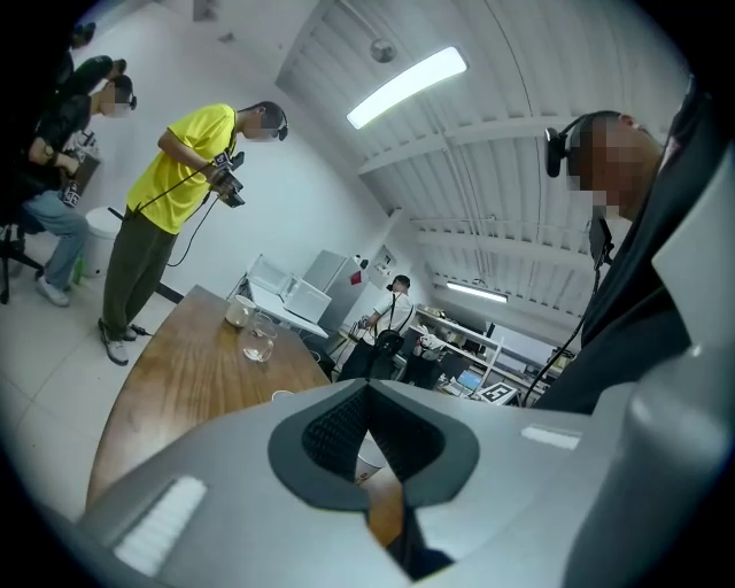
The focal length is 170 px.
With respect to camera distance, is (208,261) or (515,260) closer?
(208,261)

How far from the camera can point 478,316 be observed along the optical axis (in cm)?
363.4

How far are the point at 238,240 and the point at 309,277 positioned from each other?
923mm

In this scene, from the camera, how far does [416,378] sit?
186.7 cm

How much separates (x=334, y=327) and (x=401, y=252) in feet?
5.773

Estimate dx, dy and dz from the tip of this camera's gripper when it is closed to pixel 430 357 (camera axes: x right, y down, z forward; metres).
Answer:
(0.704, 0.678, 1.685)

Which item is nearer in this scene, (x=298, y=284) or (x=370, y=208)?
(x=298, y=284)

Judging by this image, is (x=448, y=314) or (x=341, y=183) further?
(x=448, y=314)

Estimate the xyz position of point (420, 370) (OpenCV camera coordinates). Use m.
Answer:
(0.639, 0.914, 1.871)

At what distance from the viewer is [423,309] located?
12.232ft

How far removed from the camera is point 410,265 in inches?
126.41

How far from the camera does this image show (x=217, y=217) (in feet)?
4.646

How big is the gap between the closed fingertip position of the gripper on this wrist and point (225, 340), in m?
0.566

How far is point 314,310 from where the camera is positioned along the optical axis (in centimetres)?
132.7

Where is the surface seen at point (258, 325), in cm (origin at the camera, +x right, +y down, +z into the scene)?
(-34.1, 10.7, 49.6)

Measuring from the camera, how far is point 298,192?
73.02 inches

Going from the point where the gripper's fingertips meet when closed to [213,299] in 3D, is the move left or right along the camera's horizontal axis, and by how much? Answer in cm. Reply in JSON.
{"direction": "left", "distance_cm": 68.9}

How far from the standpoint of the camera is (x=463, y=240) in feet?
7.907

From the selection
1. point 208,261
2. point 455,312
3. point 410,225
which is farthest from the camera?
point 455,312

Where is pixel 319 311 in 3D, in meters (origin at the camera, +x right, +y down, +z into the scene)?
(-0.371, 0.158, 1.358)

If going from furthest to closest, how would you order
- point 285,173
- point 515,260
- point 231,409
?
point 515,260 → point 285,173 → point 231,409

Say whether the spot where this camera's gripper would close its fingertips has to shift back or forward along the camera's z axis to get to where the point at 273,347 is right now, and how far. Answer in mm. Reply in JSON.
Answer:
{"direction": "forward", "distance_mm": 523}

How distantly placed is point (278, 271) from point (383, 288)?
1.812 metres

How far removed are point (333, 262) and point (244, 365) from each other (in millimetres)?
1624

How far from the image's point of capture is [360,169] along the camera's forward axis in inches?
85.47

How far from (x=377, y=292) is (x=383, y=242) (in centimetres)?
80.2

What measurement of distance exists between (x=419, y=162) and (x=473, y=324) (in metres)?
4.161
